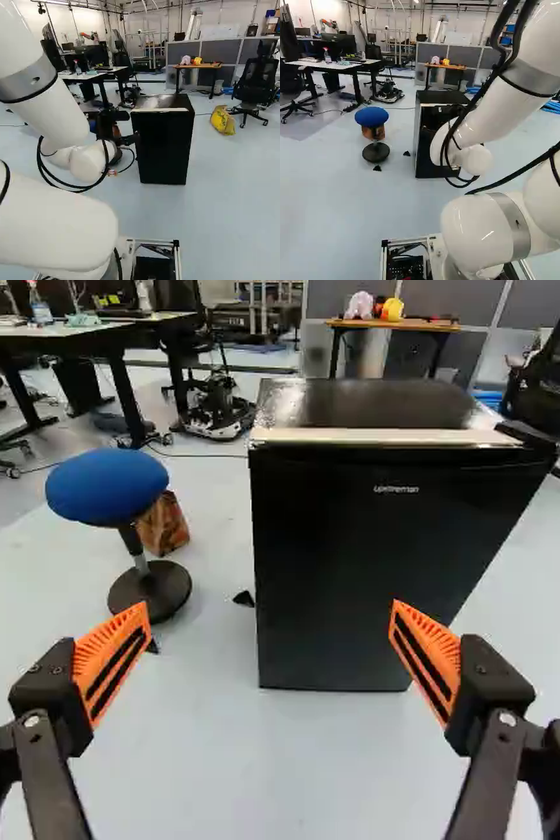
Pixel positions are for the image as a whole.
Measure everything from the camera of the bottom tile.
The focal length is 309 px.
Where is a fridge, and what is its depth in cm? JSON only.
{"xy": [371, 401], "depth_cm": 60.5}
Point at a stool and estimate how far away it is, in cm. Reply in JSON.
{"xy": [108, 485], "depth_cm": 76.9}
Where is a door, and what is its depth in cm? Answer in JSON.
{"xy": [325, 562], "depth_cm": 58.9}
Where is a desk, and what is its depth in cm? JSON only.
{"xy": [80, 334], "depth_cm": 136.5}
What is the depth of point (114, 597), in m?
1.117
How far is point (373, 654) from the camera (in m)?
0.795
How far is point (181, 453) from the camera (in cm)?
220.5
